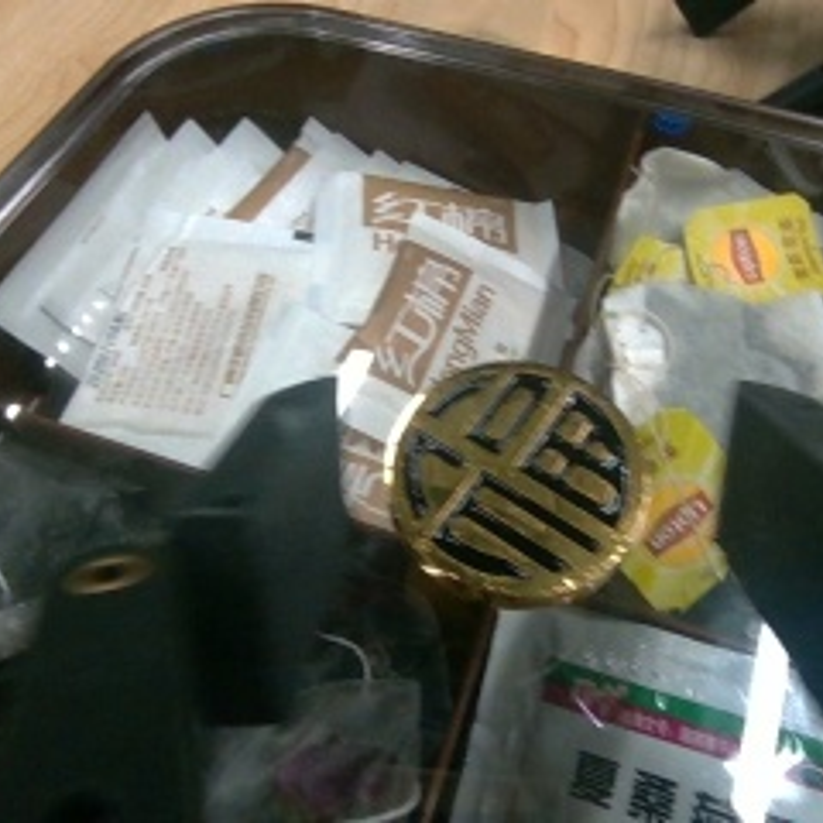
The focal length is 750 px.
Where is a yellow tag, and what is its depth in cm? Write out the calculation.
Pixel: (756, 258)
Edge pixels: (691, 258), (817, 242)
Size in the image = sqrt((817 - 691)^2 + (258 - 242)^2) = 127 px
Physical size ≈ 3.1 cm
Depth = focal length * physical size / size in the image = 750 * 3.1 / 127 = 18.3 cm
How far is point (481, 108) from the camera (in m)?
0.201
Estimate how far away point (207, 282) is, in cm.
18.0
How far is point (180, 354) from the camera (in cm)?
17.0
